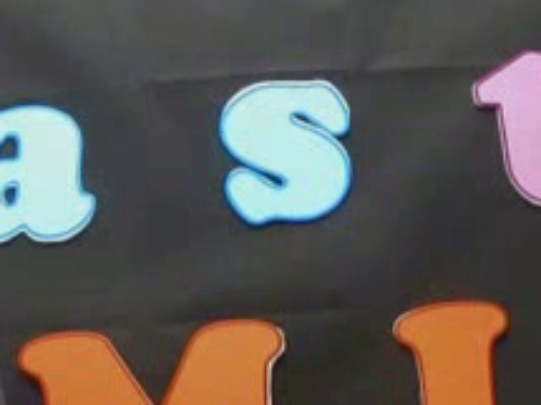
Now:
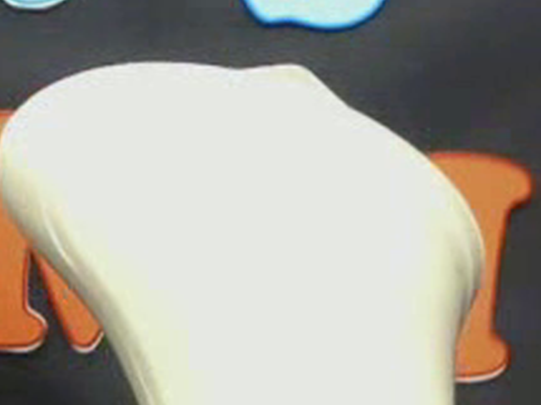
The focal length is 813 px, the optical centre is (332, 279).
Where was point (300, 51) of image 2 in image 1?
[289, 243]
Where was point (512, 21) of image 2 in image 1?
[460, 178]
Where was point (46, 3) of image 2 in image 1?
[66, 235]
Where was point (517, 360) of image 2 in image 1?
out of view
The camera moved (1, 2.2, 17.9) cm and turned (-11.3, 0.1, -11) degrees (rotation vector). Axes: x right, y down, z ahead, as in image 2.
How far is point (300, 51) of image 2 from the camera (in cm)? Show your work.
In image 1: (289, 243)
Lens distortion: too large to triangulate
Estimated depth ≈ 108.5 cm
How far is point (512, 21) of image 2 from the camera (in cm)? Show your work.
In image 1: (460, 178)
Lens distortion: too large to triangulate
Estimated depth ≈ 113.1 cm
